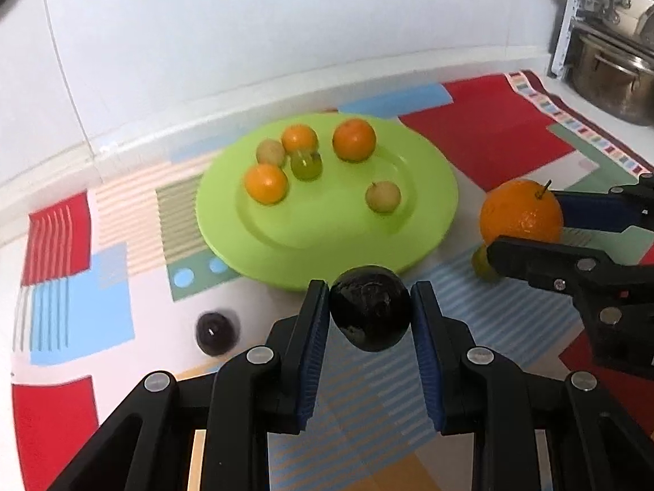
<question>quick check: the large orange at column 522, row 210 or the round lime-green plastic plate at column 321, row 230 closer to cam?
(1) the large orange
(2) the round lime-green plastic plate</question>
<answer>1</answer>
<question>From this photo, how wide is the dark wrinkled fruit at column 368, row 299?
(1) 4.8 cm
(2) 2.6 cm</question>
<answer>2</answer>
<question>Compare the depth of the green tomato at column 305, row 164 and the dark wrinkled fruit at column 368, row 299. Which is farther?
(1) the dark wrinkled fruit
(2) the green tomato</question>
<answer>2</answer>
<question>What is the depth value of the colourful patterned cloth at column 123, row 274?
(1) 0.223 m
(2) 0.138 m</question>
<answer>1</answer>
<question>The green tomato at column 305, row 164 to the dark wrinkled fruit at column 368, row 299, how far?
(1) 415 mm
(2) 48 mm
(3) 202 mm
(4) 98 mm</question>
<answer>3</answer>
